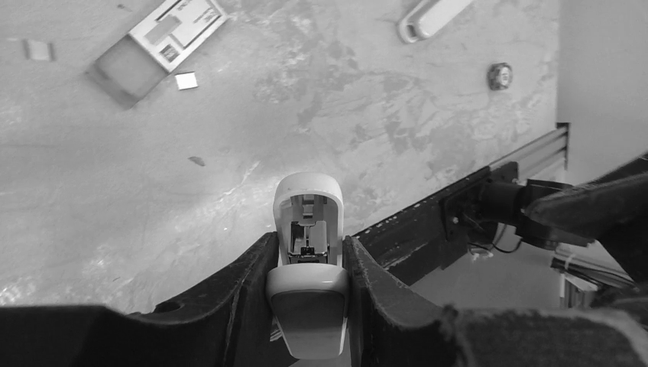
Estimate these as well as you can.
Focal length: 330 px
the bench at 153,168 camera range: 27 centimeters
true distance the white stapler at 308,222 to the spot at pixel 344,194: 25 centimeters
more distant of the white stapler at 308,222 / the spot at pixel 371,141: The spot at pixel 371,141
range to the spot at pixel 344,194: 38 centimeters
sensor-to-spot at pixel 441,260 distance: 49 centimeters
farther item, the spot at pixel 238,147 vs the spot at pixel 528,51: The spot at pixel 528,51
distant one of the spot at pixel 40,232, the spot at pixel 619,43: The spot at pixel 619,43
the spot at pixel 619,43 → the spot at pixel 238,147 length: 67 centimeters
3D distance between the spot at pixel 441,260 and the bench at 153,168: 41 centimeters
